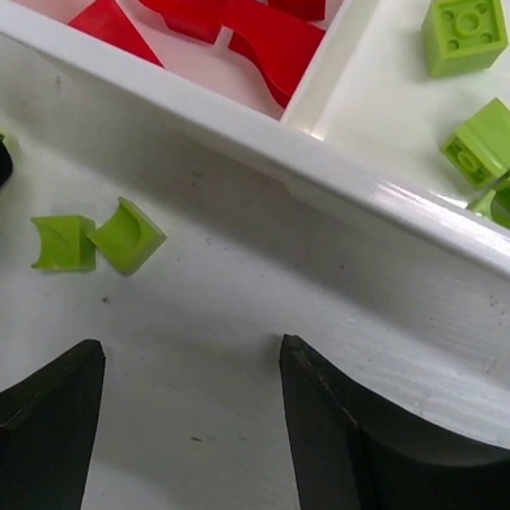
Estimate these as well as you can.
**On a round trip from its current spot to the small green lego at pixel (463, 29) and back, does the gripper's outbound leg head left in the camera view?**
no

**From the camera's view, which way should the gripper move to reach the glossy lime brick at pixel (492, 141): left or right?**
right

**To keep clear of the glossy lime brick at pixel (492, 141), should the operator jog the gripper to the left or right, as seen in the camera image?**
left

**Taking the top-left corner as the origin, which would have the minimum y pixel coordinate, the glossy lime brick at pixel (492, 141) or the small green lego at pixel (463, 29)?**
the small green lego

**Cropping away the upper part of the picture bit by bit, which of the glossy lime brick at pixel (492, 141) or the small green lego at pixel (463, 29) is the last to remain?**
the glossy lime brick

